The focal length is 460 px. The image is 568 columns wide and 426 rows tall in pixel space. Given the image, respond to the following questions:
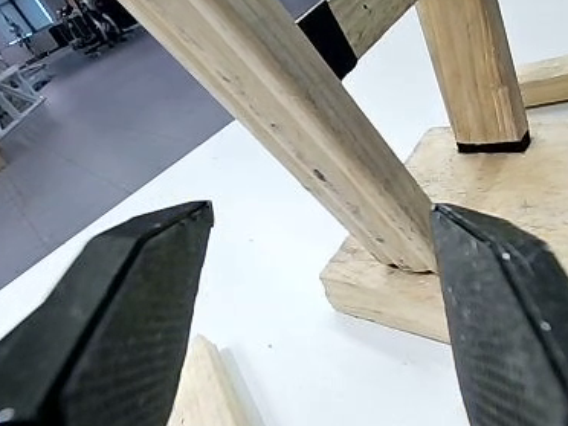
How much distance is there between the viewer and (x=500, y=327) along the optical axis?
6.4 cm

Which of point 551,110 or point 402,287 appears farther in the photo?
point 551,110

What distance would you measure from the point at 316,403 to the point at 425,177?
0.132 meters

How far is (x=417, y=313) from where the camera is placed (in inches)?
7.77

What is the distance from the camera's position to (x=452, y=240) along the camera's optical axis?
0.274ft

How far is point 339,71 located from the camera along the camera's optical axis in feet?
0.531

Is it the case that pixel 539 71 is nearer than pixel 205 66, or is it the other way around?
pixel 205 66

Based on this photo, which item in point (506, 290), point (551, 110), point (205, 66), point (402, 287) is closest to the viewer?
point (506, 290)

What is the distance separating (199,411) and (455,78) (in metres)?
0.204

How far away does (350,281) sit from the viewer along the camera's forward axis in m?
0.219

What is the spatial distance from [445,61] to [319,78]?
0.130 metres

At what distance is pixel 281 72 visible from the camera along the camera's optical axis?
0.129m

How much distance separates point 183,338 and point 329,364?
5.65 inches

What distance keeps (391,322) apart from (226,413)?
82mm

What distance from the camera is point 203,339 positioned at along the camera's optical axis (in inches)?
9.60

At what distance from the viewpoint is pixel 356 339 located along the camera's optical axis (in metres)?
0.222

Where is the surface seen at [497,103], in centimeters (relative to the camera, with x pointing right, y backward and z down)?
(11.1, -22.9, -5.7)

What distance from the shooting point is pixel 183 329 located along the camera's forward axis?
0.090m

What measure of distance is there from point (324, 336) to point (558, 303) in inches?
7.18

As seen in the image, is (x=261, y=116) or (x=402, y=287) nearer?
(x=261, y=116)

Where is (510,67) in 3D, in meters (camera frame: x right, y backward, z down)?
(0.118, -0.227, -0.075)

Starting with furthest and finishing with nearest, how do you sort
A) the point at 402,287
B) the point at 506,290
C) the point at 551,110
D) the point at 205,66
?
the point at 551,110, the point at 402,287, the point at 205,66, the point at 506,290

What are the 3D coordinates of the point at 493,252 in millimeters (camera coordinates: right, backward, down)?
(32, -68, 6)
